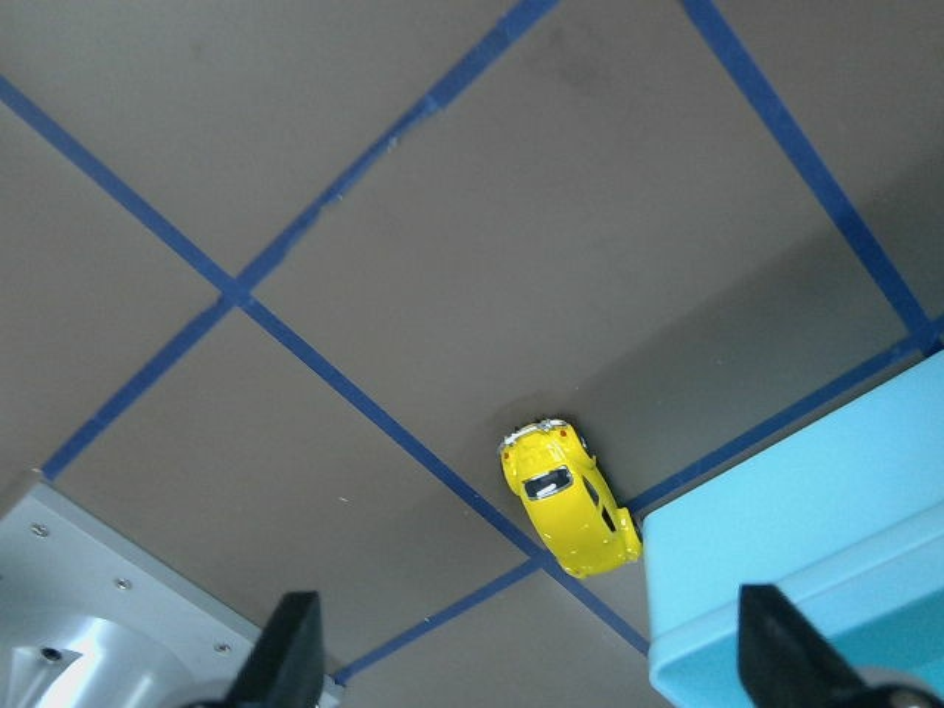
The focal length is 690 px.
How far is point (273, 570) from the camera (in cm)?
43.4
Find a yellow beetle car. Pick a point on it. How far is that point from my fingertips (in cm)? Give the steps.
Where the fingertips would meet: pixel (525, 601), depth ~ 16.0 cm
Yellow beetle car: pixel (549, 468), depth ~ 35.0 cm
Forward = object depth - fingertip depth = 35.0 - 16.0 = 19.0 cm
Right of the fingertips ~ 2.6 cm
Down from the fingertips ~ 0.1 cm
Straight-line distance = sqrt(forward**2 + right**2 + down**2) = sqrt(19.0**2 + 2.6**2 + 0.1**2) = 19.2 cm
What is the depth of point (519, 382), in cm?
35.9
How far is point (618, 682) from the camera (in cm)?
47.1
